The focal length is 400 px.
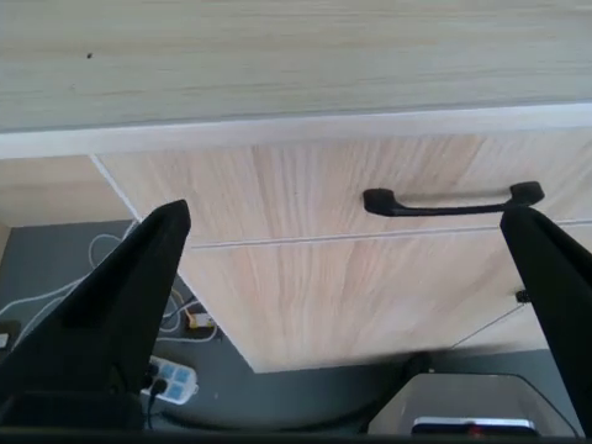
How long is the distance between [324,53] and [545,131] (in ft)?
0.437

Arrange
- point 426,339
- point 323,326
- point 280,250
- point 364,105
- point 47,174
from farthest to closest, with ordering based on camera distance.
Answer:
point 47,174 > point 426,339 > point 323,326 > point 280,250 > point 364,105

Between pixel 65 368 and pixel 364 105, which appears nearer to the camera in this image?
pixel 65 368

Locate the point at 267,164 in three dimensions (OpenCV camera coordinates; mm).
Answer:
(-16, -34, 243)

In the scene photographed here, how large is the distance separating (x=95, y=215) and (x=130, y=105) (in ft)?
3.220

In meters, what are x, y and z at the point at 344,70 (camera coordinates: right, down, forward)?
(0.027, -0.081, 0.220)

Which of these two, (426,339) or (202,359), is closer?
(426,339)

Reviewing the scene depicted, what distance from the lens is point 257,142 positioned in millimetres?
221

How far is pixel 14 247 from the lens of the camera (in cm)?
109.4

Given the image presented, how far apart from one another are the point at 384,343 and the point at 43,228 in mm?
925

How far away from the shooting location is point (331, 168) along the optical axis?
9.84 inches

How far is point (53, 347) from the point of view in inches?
3.08

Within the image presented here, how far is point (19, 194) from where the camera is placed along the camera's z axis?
0.993 metres

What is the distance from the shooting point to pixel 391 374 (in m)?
0.949

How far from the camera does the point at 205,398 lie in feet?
3.063

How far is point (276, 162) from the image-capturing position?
24.3 centimetres

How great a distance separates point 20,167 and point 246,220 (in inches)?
32.91

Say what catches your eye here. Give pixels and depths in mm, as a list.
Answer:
- drawers (332, 290): 453 mm
